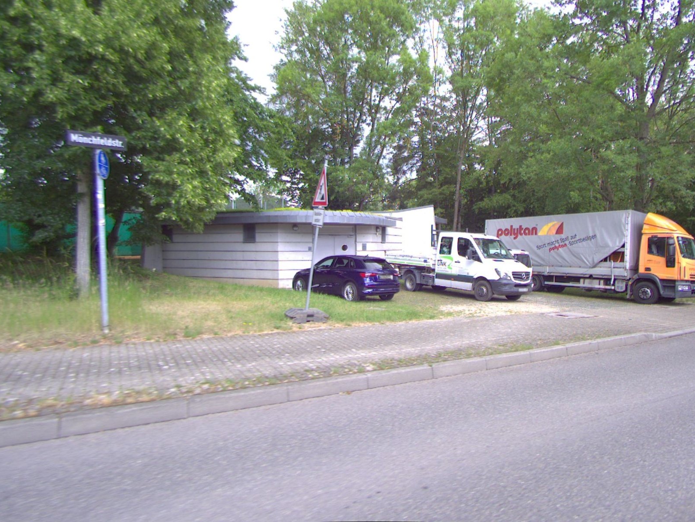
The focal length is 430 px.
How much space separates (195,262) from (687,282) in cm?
1981

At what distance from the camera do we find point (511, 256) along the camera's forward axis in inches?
589

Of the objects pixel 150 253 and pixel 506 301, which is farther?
pixel 150 253

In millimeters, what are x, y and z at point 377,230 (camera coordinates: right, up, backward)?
(1442, 1405, -20347)

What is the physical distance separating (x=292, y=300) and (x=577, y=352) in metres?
5.90

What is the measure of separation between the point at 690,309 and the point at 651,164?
5.82 metres

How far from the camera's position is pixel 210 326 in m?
7.27

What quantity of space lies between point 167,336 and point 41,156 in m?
3.92

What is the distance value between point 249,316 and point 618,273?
1520 cm

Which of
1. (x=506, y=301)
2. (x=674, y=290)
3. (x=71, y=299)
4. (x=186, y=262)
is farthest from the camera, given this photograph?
(x=186, y=262)

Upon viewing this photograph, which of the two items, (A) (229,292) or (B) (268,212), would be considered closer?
(A) (229,292)

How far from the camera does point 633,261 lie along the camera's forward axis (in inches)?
653

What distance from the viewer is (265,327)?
24.9ft

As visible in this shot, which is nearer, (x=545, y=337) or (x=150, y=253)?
(x=545, y=337)

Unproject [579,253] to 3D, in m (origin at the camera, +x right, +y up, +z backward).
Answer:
(9.92, 0.30, -17.69)

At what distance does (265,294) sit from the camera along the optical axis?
1076 cm

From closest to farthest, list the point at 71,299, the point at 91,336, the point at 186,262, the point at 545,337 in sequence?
the point at 91,336 → the point at 545,337 → the point at 71,299 → the point at 186,262

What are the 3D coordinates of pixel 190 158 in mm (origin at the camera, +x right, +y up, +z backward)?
(-3033, 1890, -8516)

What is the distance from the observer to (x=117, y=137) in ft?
22.3

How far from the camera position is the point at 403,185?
1608 inches

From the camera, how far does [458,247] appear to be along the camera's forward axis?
606 inches

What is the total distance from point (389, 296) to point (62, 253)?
1113cm

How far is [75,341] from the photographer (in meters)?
6.25
